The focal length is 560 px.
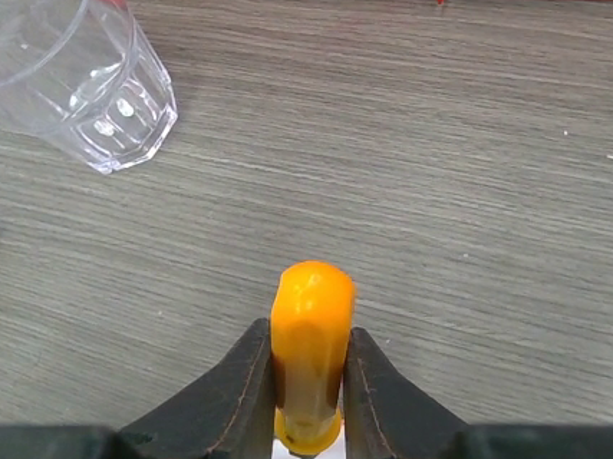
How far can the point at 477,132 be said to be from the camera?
25.3cm

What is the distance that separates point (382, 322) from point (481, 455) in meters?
0.203

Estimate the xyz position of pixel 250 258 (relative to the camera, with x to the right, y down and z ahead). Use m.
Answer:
(-0.026, 0.014, 0.259)

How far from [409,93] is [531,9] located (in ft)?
0.228

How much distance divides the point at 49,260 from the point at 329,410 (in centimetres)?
20.5

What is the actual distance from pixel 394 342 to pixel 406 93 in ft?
0.383

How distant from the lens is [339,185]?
0.853ft

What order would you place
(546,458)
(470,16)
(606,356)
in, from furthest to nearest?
(470,16), (606,356), (546,458)

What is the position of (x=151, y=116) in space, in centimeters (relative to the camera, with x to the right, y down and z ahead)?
(-7.4, -5.4, 27.6)

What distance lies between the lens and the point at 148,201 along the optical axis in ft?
0.924

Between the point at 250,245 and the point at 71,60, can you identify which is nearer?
the point at 71,60

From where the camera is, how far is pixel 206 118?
0.290 m

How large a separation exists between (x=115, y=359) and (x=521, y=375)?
178mm

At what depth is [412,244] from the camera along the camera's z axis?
24.3 cm

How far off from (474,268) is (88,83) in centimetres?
17.5

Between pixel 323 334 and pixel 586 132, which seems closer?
pixel 323 334

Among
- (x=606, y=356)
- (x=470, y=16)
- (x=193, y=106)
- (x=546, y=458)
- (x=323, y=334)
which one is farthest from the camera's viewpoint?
(x=193, y=106)

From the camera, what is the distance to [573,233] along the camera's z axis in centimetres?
22.8

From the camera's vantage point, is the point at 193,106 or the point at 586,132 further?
the point at 193,106

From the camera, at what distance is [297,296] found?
0.107 meters

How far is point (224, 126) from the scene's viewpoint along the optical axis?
0.285 meters

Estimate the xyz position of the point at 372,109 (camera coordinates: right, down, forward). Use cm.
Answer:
(3.1, -5.6, 26.9)

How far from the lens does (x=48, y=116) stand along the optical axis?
0.233 metres
